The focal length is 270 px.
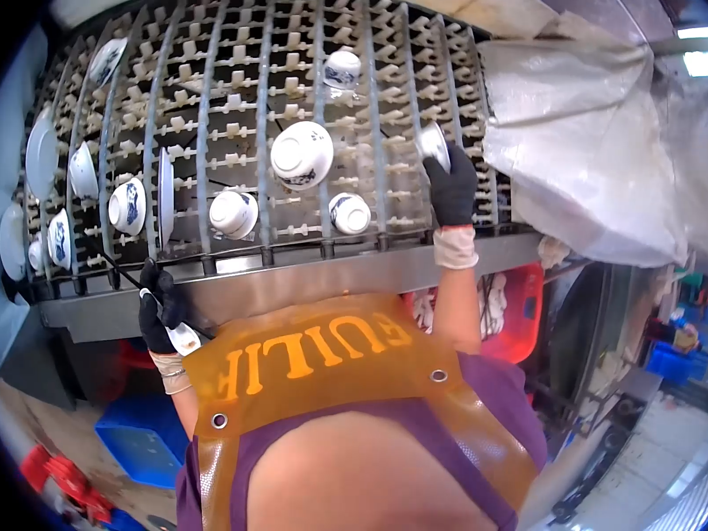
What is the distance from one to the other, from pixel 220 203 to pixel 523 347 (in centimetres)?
100.1

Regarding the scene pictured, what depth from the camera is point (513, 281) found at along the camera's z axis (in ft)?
2.940

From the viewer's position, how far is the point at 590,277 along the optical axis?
1184 millimetres

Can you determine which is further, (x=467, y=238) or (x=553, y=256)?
(x=553, y=256)

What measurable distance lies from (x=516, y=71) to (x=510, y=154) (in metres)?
0.276

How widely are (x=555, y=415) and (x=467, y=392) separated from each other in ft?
6.926

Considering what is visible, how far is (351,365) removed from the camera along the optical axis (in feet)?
0.719

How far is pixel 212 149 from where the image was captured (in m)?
0.682

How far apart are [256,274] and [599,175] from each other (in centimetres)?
84.7

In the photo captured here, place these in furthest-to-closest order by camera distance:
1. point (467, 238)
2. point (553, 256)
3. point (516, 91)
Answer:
1. point (553, 256)
2. point (516, 91)
3. point (467, 238)

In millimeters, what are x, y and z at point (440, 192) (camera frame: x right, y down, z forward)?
(123, -105, 366)

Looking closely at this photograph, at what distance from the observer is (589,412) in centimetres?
114.5

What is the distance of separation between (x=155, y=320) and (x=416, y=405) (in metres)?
0.344

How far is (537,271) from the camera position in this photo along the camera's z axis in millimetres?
761

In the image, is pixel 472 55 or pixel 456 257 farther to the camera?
pixel 472 55

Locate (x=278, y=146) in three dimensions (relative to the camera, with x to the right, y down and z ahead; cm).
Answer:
(-12.0, -18.3, 38.4)

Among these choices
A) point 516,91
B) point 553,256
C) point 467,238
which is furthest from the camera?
point 553,256

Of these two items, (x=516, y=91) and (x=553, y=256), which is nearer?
(x=516, y=91)

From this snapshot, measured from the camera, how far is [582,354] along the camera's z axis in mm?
1226

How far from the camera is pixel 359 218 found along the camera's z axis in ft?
1.474

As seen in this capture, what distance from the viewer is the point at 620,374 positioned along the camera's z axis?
3.879 ft

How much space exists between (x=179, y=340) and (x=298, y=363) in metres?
0.241

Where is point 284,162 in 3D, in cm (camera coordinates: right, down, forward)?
(-10.9, -15.7, 38.8)
